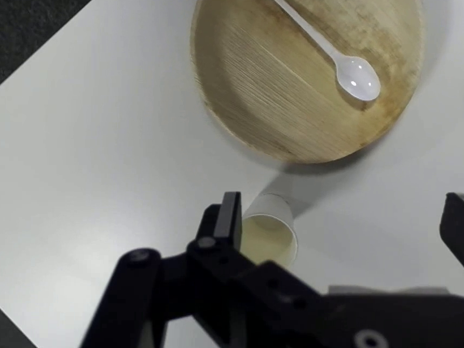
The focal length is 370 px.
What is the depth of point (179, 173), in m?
0.481
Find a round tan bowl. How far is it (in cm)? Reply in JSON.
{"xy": [275, 99], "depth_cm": 43.5}
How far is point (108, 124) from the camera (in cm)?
47.4
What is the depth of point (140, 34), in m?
0.436
